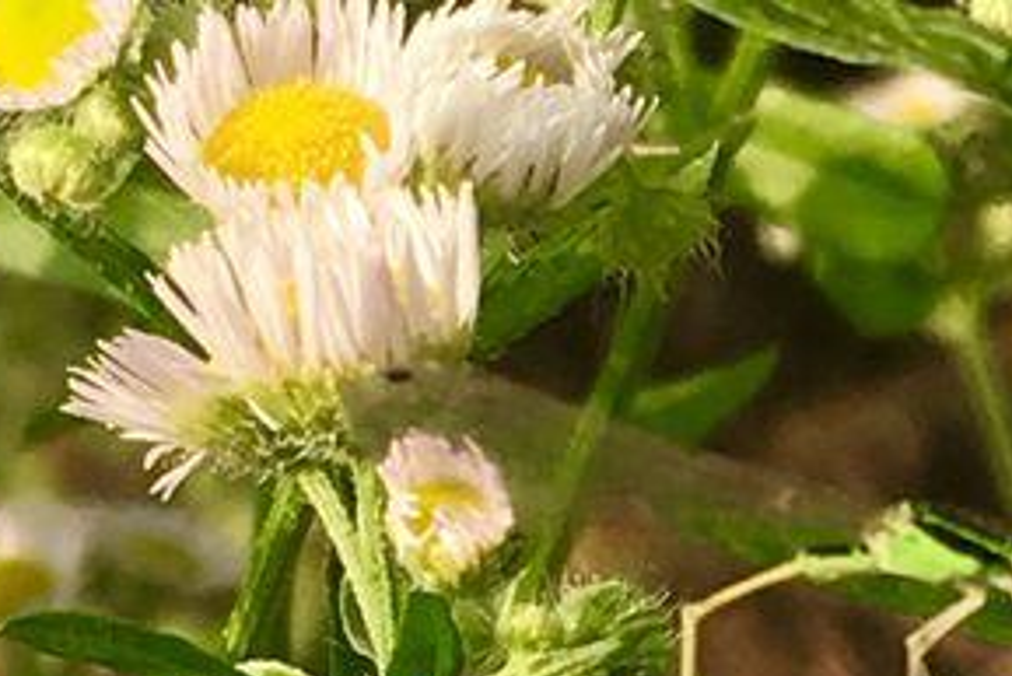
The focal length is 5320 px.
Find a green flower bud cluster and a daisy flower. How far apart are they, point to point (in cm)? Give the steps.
Green flower bud cluster: pixel (590, 649), depth ~ 20.8 cm
Daisy flower: pixel (288, 327), depth ~ 20.4 cm
Gap in the image plane ~ 1.7 cm
Depth gap = 20.8 - 20.4 = 0.4 cm
Total distance = sqrt(gap in the image plane**2 + depth gap**2) = sqrt(1.7**2 + 0.4**2) = 1.7 cm
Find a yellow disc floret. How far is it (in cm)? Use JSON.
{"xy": [299, 134], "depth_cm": 21.6}
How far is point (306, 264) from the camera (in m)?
0.203
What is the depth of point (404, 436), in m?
0.206
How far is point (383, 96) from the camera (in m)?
0.218
